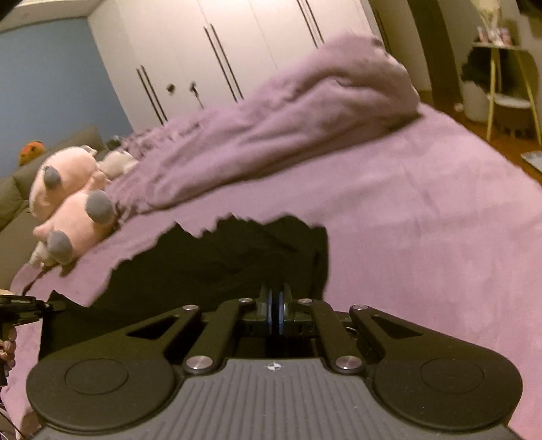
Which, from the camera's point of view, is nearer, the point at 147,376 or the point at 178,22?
the point at 147,376

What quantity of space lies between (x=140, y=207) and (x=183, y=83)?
5.792 feet

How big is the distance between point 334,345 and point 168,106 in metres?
2.518

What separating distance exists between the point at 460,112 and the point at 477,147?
224.1 cm

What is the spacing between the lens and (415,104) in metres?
0.503

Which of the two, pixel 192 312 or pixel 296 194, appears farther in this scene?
pixel 296 194

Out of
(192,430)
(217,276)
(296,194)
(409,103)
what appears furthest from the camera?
(409,103)

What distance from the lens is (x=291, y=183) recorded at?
0.488 metres

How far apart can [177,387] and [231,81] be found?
7.391 ft

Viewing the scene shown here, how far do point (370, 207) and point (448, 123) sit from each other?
1.335 feet

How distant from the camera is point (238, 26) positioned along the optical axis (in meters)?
1.555

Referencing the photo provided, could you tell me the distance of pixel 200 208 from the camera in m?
0.566

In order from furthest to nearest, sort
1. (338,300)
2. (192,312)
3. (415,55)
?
(415,55) > (338,300) > (192,312)

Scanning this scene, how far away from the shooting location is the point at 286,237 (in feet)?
1.034

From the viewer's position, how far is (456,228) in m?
0.233

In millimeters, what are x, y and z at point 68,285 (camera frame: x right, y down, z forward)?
(-581, 158, 529)

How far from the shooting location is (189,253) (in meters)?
0.390

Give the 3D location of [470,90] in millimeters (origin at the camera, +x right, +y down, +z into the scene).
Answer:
(1557, -1103, 1318)

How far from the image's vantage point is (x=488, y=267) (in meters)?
0.177

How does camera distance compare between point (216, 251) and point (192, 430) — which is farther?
point (216, 251)

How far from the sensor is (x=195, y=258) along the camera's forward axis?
0.368 metres

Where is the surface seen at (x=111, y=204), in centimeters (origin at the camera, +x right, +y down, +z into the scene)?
(-51.1, -7.8, 67.7)

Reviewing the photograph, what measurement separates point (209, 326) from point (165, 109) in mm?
2516
